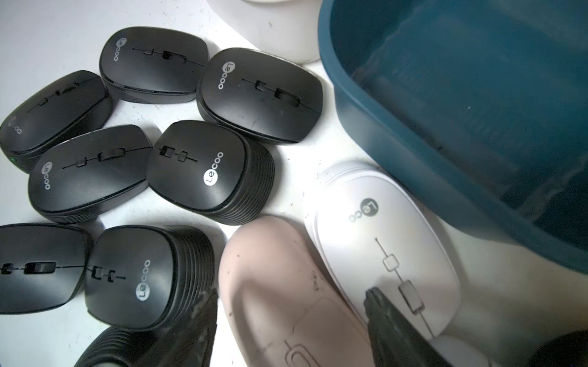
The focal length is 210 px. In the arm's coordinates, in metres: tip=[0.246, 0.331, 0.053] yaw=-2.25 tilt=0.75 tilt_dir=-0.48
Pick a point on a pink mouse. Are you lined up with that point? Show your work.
Pink mouse: pixel (280, 285)
Where the gripper would land if lowered vertically: (295, 295)
Offset right in the picture: about -0.007 m
Offset up in the picture: about 0.004 m
Picture right, in the arm's axes = (cos(yaw), sin(yaw)) = (cos(-2.25), sin(-2.25)) = (-0.628, -0.778)
Picture up, in the arm's axes = (-sin(yaw), cos(yaw)) = (0.778, -0.628)
Move = offset right * picture right + offset up * picture up = -0.007 * (-0.628, -0.778) + 0.004 * (0.778, -0.628) = (0.008, 0.003) m
Target = tip + move = (0.246, 0.331) + (0.008, 0.003) = (0.254, 0.334) m
Distance to move = sqrt(0.008^2 + 0.003^2) = 0.009 m
Lined up (within 0.02 m)? 0.009 < 0.02, so yes
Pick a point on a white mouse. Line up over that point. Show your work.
White mouse: pixel (382, 241)
Where the gripper would land if lowered vertically: (295, 295)
Offset right in the picture: about 0.045 m
Offset up in the picture: about 0.024 m
Picture right, in the arm's axes = (cos(yaw), sin(yaw)) = (cos(-2.25), sin(-2.25)) = (-0.628, -0.778)
Picture up, in the arm's axes = (-sin(yaw), cos(yaw)) = (0.778, -0.628)
Move = offset right * picture right + offset up * picture up = 0.045 * (-0.628, -0.778) + 0.024 * (0.778, -0.628) = (-0.010, -0.050) m
Target = tip + move = (0.246, 0.331) + (-0.010, -0.050) = (0.236, 0.281) m
Distance to move = sqrt((-0.010)^2 + (-0.050)^2) = 0.051 m
Lined up already (within 0.02 m)? 0.051 >= 0.02, so no
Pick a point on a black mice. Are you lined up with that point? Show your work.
Black mice: pixel (259, 95)
Where the gripper would land if lowered vertically: (295, 295)
Offset right in the picture: about -0.025 m
Offset up in the picture: about 0.110 m
Picture right, in the arm's axes = (cos(yaw), sin(yaw)) = (cos(-2.25), sin(-2.25)) = (-0.628, -0.778)
Picture up, in the arm's axes = (-sin(yaw), cos(yaw)) = (0.778, -0.628)
Move = offset right * picture right + offset up * picture up = -0.025 * (-0.628, -0.778) + 0.110 * (0.778, -0.628) = (0.101, -0.050) m
Target = tip + move = (0.246, 0.331) + (0.101, -0.050) = (0.347, 0.281) m
Distance to move = sqrt(0.101^2 + (-0.050)^2) = 0.113 m
Lined up (within 0.02 m)? 0.113 >= 0.02, so no
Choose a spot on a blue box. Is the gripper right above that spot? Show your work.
Blue box: pixel (382, 120)
Where the gripper would land if lowered vertically: (295, 295)
Offset right in the picture: about 0.040 m
Offset up in the picture: about 0.065 m
Picture right, in the arm's axes = (cos(yaw), sin(yaw)) = (cos(-2.25), sin(-2.25)) = (-0.628, -0.778)
Picture up, in the arm's axes = (-sin(yaw), cos(yaw)) = (0.778, -0.628)
Move = offset right * picture right + offset up * picture up = 0.040 * (-0.628, -0.778) + 0.065 * (0.778, -0.628) = (0.025, -0.072) m
Target = tip + move = (0.246, 0.331) + (0.025, -0.072) = (0.271, 0.259) m
Distance to move = sqrt(0.025^2 + (-0.072)^2) = 0.076 m
Lined up (within 0.02 m)? 0.076 >= 0.02, so no
